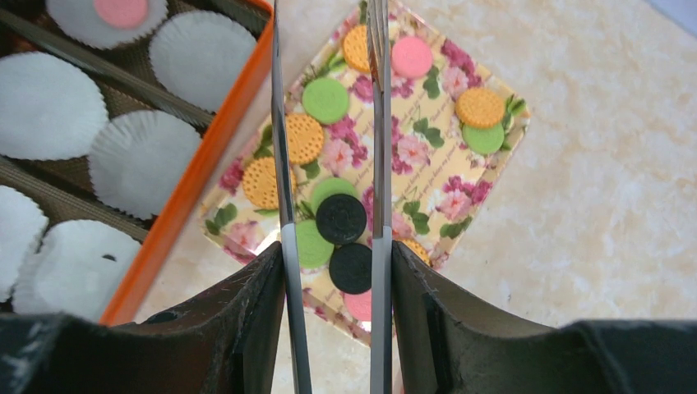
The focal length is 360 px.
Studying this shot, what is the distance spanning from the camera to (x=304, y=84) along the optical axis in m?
0.340

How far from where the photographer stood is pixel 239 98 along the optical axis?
29.2cm

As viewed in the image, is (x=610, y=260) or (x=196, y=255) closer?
(x=196, y=255)

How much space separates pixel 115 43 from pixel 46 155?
11.3 cm

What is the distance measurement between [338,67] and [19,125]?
0.284m

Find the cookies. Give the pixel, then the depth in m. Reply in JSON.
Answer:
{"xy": [341, 218], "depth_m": 0.317}

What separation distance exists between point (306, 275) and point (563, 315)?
27.5 cm

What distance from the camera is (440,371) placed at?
0.072 meters

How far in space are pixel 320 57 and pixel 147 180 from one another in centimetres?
19.5

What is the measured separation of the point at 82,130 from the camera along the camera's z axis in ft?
1.005

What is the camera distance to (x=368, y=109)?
353 mm

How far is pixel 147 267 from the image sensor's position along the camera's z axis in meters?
0.276

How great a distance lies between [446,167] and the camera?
0.362 meters

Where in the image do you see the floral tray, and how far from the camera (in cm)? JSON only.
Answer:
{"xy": [448, 201], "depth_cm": 35.9}

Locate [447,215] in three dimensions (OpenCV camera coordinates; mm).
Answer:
(99, 16, 358)

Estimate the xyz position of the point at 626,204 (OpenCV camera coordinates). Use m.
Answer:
(0.315, 0.006, 0.398)

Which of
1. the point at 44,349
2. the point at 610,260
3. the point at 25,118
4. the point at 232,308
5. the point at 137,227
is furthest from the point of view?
the point at 610,260

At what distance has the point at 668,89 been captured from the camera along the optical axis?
0.423 m

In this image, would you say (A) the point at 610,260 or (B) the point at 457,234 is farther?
(A) the point at 610,260
